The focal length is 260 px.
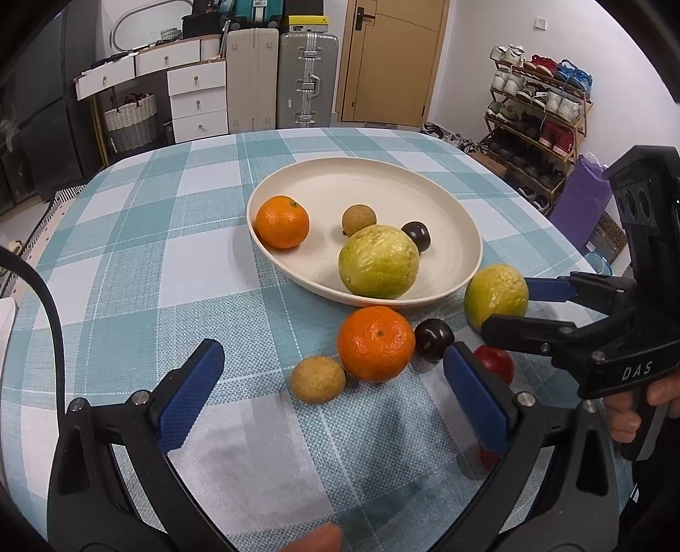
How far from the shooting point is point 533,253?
0.947 ft

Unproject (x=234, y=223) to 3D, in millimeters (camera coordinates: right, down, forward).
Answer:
(-110, -54, 254)

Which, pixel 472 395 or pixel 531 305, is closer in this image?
pixel 472 395

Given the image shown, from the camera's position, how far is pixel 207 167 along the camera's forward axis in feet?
1.107

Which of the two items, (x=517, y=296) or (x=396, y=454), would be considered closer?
(x=396, y=454)

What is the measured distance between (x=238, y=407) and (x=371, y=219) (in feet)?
0.607

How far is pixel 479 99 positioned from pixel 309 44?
159.8 centimetres

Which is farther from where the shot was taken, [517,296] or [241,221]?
[241,221]

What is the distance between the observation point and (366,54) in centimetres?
176.1

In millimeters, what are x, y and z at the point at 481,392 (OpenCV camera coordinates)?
(43, 36, 66)

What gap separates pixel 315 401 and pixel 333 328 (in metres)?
0.062

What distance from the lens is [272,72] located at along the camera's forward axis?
1295 millimetres

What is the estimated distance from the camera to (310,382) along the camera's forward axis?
0.441ft

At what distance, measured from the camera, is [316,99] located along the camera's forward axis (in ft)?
5.022

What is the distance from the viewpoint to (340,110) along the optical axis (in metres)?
2.185

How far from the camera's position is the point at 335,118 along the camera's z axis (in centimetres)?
223.8

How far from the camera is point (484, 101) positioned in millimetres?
1714

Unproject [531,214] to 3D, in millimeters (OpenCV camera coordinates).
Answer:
(349, -107, 376)

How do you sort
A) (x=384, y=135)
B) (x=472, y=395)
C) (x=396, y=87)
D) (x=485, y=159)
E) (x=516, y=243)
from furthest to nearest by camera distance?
(x=396, y=87)
(x=485, y=159)
(x=384, y=135)
(x=516, y=243)
(x=472, y=395)

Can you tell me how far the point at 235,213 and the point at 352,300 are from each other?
0.177 m

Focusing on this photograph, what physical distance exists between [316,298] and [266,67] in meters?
1.778

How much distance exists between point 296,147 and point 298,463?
0.437 metres

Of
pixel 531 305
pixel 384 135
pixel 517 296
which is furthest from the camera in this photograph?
pixel 384 135
